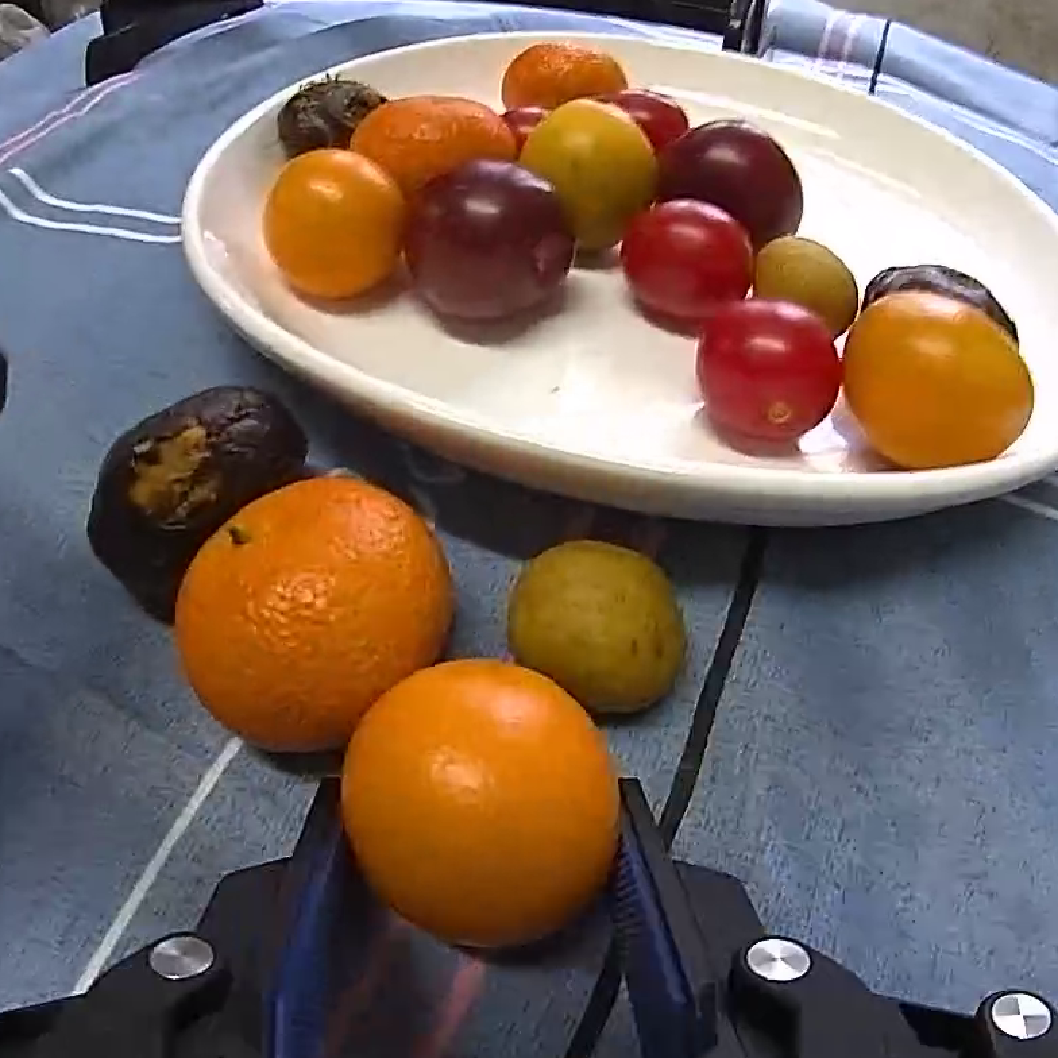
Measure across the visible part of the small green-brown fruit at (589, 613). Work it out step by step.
Physical span ≈ 3.1 cm
Opposite edges: (522, 566), (681, 678)
Apparent span = √((681 − 522)² + (678 − 566)²) = 194 px
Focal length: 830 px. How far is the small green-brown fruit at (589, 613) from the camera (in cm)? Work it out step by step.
Distance from the camera = focal length × physical span / apparent span = 830 × 3.1 / 194 = 13.3 cm
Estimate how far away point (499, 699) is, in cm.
10.5
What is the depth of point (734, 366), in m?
0.153
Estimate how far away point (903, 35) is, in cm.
40.1
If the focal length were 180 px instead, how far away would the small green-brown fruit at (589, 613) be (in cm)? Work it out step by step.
Distance from the camera = focal length × physical span / apparent span = 180 × 3.1 / 194 = 2.9 cm
